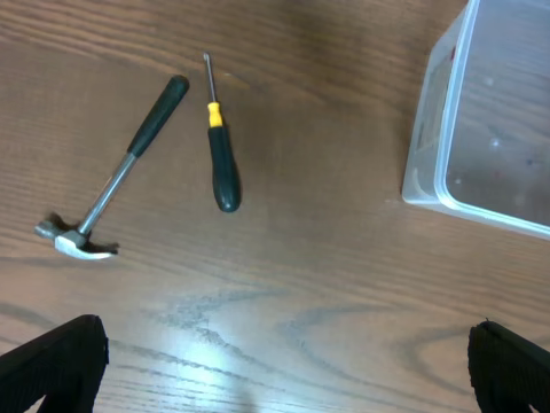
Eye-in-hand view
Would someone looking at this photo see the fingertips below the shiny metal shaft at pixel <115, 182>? yes
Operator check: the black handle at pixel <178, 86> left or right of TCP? left
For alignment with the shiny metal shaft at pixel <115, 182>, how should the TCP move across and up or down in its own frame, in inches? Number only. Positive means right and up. (-6.1, -2.1)
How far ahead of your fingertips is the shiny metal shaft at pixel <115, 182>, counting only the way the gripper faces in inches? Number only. 9.3
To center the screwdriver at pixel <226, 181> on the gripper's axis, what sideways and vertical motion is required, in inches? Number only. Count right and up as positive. (-2.2, -2.1)
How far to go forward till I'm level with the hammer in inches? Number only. 7.9
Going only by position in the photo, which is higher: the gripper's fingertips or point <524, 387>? the gripper's fingertips
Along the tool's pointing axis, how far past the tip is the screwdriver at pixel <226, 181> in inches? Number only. 9.2
